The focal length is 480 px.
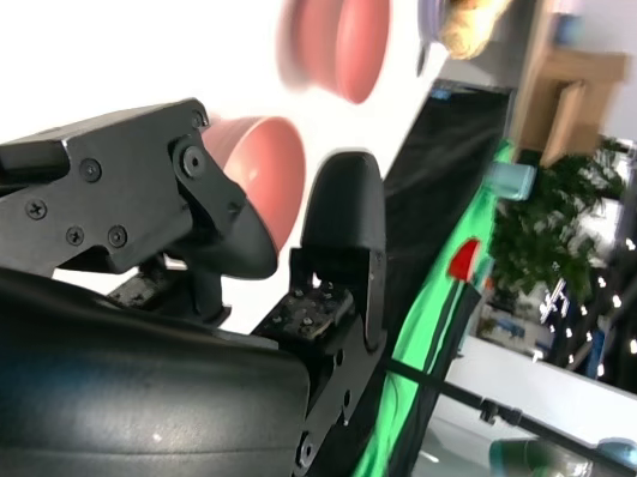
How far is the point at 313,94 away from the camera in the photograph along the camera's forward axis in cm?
49.5

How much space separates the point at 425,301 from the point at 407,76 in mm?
415

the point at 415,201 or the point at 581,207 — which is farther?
the point at 581,207

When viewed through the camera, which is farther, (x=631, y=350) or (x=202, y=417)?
(x=631, y=350)

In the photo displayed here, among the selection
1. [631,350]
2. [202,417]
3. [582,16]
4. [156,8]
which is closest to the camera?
[202,417]

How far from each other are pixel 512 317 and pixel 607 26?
118.13 inches

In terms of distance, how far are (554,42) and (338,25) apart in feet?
6.413

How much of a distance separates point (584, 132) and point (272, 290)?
1.846m

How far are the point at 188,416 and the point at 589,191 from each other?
362.8 cm

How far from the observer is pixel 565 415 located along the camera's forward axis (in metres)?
1.555

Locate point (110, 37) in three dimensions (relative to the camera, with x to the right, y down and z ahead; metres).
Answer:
(-0.113, -0.109, 0.259)

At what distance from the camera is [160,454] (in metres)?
0.061

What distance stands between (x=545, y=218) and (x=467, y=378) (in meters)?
1.749

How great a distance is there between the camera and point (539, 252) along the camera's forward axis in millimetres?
3047

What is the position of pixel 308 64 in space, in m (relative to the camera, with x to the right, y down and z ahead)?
(-0.009, -0.155, 0.425)

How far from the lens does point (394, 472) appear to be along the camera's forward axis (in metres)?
1.127

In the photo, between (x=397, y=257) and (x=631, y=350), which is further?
(x=631, y=350)

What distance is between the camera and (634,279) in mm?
4310

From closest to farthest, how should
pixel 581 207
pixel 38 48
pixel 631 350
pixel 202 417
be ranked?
pixel 202 417 → pixel 38 48 → pixel 581 207 → pixel 631 350

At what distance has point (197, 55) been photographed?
324 mm

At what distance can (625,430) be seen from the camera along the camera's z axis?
151.8cm

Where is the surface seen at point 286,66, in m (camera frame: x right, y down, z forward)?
(-0.029, -0.155, 0.432)

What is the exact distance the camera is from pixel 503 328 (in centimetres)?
442.2
